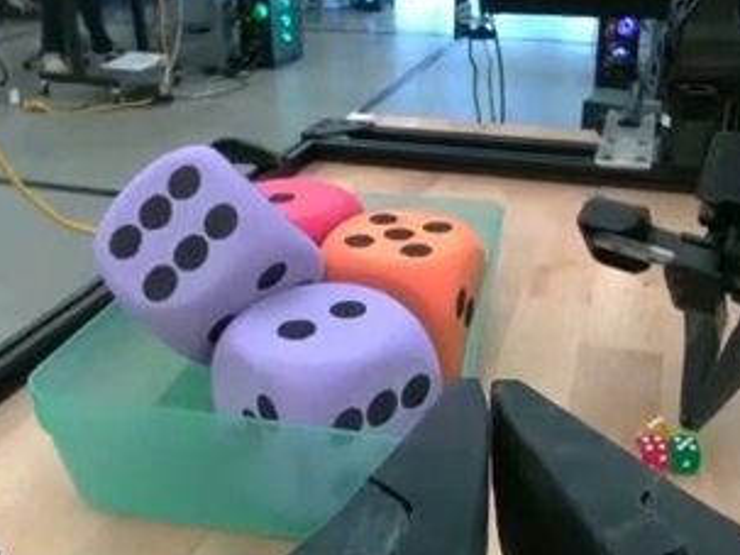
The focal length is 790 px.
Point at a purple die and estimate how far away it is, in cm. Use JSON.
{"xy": [201, 248], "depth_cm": 35.0}
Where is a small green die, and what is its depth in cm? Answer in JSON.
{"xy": [685, 443], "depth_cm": 39.0}
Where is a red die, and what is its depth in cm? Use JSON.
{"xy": [316, 201], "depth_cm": 47.4}
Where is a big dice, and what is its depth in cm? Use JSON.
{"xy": [396, 250], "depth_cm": 41.6}
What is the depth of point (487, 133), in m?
0.838
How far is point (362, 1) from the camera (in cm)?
513.6
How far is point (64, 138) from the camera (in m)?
3.533
